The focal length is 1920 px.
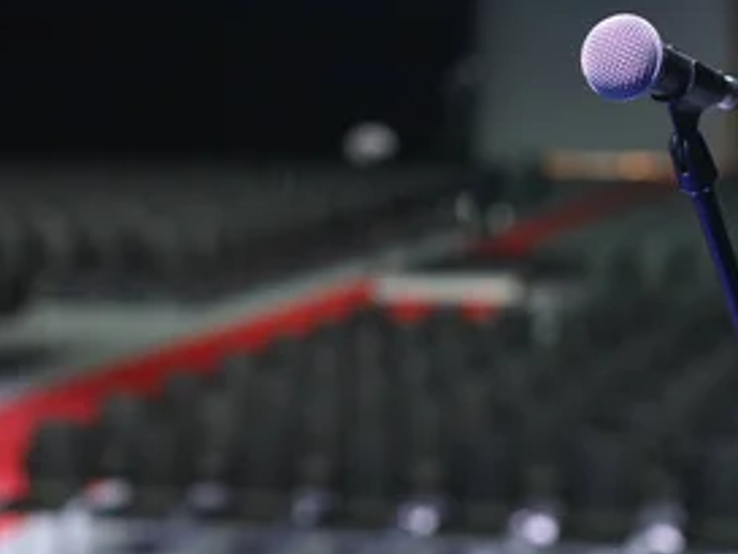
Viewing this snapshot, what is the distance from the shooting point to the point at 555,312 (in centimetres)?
1351

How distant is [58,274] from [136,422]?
832 centimetres

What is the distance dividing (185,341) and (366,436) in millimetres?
6676

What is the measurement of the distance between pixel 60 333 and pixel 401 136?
13.8 m

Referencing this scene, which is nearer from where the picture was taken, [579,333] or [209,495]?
[209,495]

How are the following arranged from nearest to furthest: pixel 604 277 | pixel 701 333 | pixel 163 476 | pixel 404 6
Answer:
pixel 163 476
pixel 701 333
pixel 604 277
pixel 404 6

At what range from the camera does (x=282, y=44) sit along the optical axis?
1099 inches

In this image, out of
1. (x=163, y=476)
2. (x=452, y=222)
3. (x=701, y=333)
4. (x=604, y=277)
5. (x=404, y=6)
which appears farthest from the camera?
(x=404, y=6)

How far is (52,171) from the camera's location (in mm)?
24859

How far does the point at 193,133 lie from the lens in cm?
2880

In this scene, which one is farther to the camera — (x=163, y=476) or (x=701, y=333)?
(x=701, y=333)

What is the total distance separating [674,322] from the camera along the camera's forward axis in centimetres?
1056

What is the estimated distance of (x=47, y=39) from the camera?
28474mm

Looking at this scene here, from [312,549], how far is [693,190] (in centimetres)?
621

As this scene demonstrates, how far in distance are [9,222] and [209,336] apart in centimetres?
311

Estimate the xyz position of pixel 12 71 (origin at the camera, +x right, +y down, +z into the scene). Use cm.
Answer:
(-529, -304, 2873)

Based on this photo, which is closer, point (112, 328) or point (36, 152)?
point (112, 328)

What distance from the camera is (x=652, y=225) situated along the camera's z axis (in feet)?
56.3

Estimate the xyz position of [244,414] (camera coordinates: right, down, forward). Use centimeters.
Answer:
(-55, 61, 851)

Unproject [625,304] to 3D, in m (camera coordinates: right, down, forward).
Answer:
(1.55, 0.16, 11.54)

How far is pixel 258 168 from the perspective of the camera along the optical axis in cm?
2561

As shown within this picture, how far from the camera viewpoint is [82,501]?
7.90 m

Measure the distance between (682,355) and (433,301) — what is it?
592 cm
